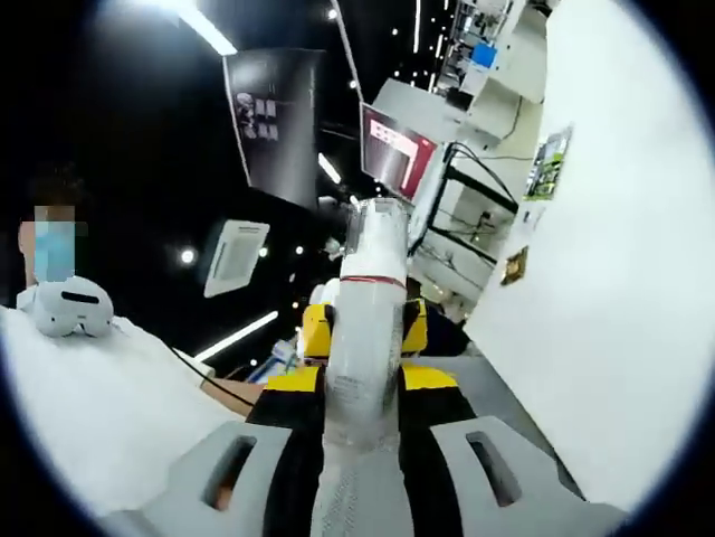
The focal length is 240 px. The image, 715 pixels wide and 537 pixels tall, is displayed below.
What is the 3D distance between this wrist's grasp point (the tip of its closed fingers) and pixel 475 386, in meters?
0.24

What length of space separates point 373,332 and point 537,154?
0.51 metres

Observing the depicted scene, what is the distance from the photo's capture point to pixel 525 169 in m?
1.84

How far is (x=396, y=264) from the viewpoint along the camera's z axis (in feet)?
0.35

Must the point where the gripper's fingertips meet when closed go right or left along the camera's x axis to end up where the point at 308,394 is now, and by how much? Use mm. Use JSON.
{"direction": "left", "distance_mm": 31}

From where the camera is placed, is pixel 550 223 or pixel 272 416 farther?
pixel 550 223

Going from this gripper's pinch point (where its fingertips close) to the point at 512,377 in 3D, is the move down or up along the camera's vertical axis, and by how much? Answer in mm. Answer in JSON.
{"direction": "down", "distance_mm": 77}

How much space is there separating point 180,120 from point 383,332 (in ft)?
7.58

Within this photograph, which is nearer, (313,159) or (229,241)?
(313,159)

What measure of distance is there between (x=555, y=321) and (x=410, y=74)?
597.6cm

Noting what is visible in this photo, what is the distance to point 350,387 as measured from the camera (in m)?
0.09

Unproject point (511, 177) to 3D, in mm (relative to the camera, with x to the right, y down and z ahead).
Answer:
(1315, -753, 1648)

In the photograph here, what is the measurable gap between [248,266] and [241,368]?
10.084ft

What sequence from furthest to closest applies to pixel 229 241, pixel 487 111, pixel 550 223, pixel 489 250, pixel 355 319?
pixel 487 111
pixel 229 241
pixel 489 250
pixel 550 223
pixel 355 319

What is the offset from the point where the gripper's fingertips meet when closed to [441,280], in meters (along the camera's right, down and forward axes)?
(0.646, 0.074, 1.684)

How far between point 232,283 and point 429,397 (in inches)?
122.68

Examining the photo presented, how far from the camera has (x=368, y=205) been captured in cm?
11.8

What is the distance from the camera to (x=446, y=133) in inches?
147.52

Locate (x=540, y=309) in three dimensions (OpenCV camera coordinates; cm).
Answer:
(21.9, 5.5, 22.2)

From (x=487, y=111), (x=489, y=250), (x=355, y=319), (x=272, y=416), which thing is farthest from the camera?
(x=487, y=111)

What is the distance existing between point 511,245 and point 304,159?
0.63 metres

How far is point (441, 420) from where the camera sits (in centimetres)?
5.9

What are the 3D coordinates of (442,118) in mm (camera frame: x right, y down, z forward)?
(1580, -2769, 3668)

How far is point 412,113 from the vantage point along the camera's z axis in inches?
152.10

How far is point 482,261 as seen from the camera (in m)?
1.58

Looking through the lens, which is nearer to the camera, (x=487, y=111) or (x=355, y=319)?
(x=355, y=319)

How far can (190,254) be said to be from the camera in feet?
7.24
